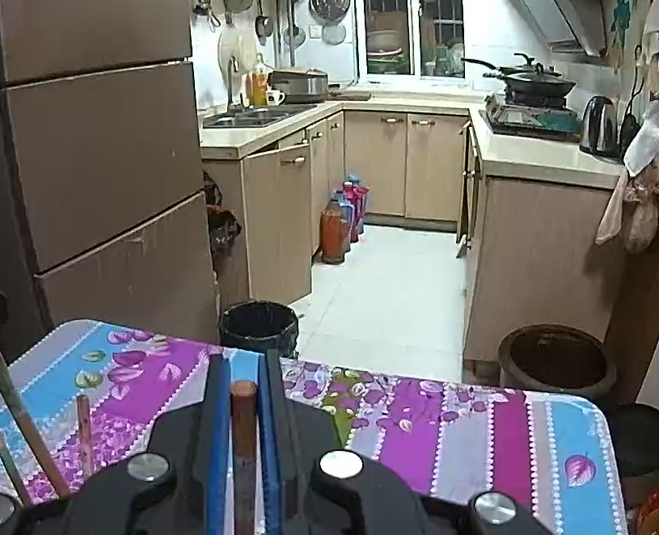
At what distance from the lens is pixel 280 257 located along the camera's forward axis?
6.508 ft

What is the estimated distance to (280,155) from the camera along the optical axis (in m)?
1.811

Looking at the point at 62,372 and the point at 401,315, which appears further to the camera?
the point at 401,315

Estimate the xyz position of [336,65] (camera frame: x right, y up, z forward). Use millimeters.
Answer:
(83, 1378, 3222)

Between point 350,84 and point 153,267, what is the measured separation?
2.564 metres

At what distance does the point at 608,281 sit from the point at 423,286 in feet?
3.563

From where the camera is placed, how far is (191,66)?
3.698 feet

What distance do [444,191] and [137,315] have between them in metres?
2.297

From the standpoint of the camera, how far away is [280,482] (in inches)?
3.11

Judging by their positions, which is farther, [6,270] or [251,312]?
[251,312]

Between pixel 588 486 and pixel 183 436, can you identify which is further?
pixel 588 486

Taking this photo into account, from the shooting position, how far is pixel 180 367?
61.5 centimetres

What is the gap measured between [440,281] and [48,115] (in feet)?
6.792

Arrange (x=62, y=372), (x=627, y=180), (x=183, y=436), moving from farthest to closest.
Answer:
(x=627, y=180) > (x=62, y=372) > (x=183, y=436)

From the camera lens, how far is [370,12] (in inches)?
123.42

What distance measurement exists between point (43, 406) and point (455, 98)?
115.44 inches

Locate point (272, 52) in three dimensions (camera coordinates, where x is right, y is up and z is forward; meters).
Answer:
(-0.342, 1.437, 3.084)

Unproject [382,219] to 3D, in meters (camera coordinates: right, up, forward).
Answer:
(0.347, 0.306, 3.181)

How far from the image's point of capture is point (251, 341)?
1521 mm

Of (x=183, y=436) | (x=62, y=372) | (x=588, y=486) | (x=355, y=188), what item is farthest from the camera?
(x=355, y=188)

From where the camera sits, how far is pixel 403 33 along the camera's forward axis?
3.159 metres

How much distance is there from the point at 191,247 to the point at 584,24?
5.711 feet

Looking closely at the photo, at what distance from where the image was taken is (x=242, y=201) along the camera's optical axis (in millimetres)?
1708
